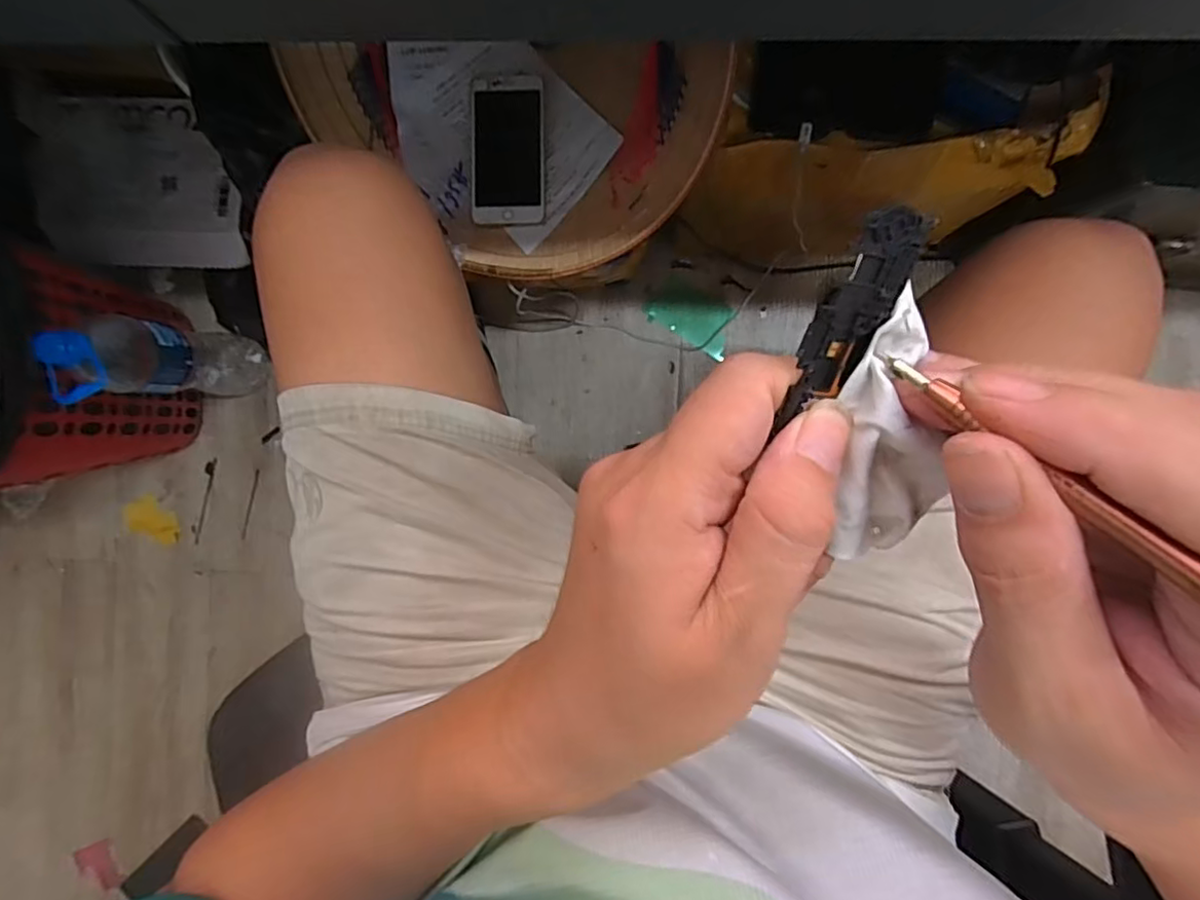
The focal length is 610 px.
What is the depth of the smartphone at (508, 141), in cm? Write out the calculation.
Opposite edges: (509, 75), (509, 226)
Real span parallel to the image plane ≈ 15.7 cm
Span in pixels = 226 − 75 = 151 px
Depth = focal length × real span ÷ span in pixels = 610 × 15.7 ÷ 151 = 63.4 cm
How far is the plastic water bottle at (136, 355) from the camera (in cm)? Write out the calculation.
Opposite edges: (37, 362), (264, 350)
Real span parallel to the image plane ≈ 27.6 cm
Span in pixels = √((264 − 37)² + (362 − 350)²) = 227 px
Depth = focal length × real span ÷ span in pixels = 610 × 27.6 ÷ 227 = 74.2 cm
